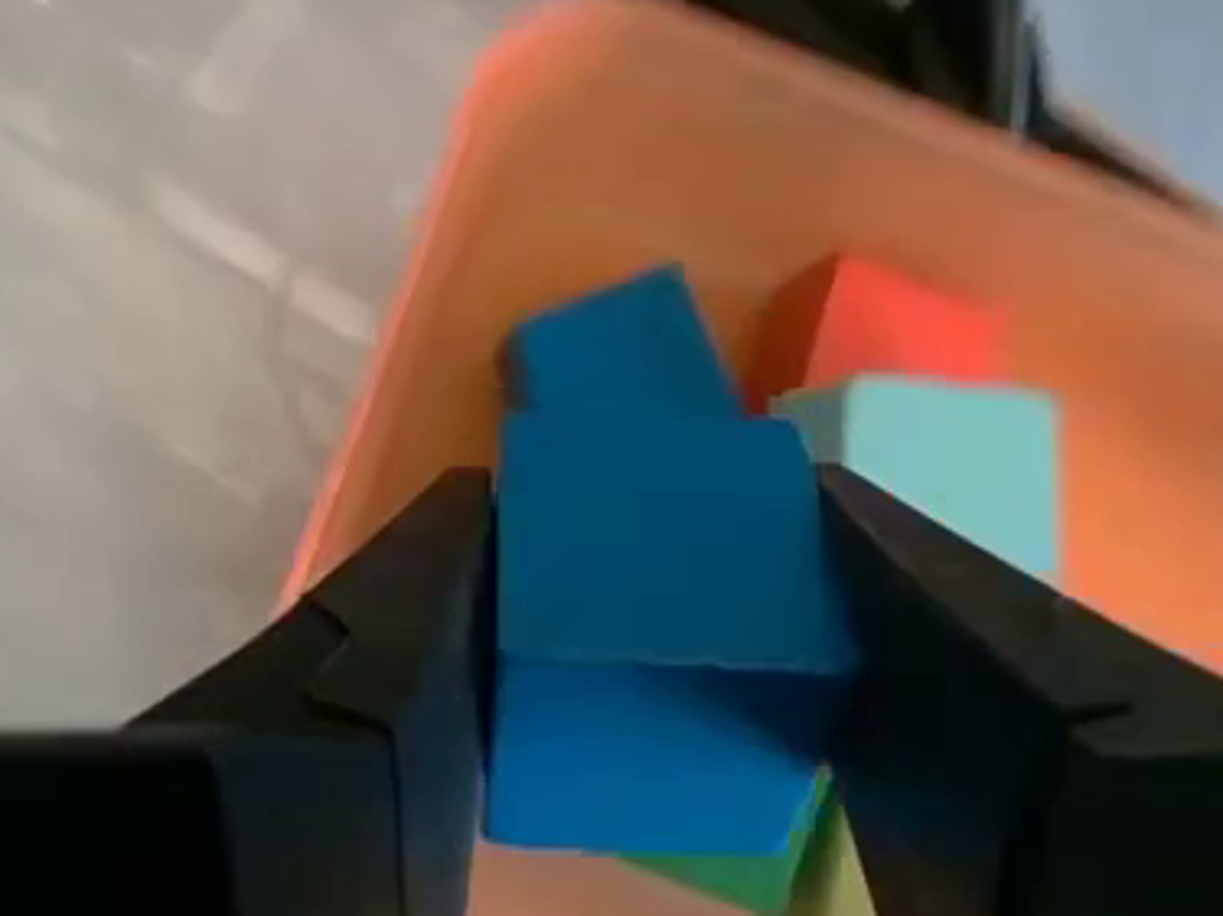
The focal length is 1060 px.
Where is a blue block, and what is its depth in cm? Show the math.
Position in the image: (611, 353)
Edge pixels: (509, 345), (708, 340)
Size in the image = √((708 − 509)² + (345 − 340)²) = 199 px
Actual size ≈ 3.4 cm
Distance from the camera = focal length × actual size ÷ size in the image = 1060 × 3.4 ÷ 199 = 18.1 cm
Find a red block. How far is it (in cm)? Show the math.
Position in the image: (859, 321)
Edge pixels: (760, 337), (983, 309)
Size in the image = √((983 − 760)² + (337 − 309)²) = 225 px
Actual size ≈ 3.9 cm
Distance from the camera = focal length × actual size ÷ size in the image = 1060 × 3.9 ÷ 225 = 18.4 cm
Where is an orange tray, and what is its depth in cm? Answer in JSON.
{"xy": [663, 138], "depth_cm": 16.4}
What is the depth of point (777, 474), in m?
0.096
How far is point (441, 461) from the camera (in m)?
0.196
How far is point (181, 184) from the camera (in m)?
0.202
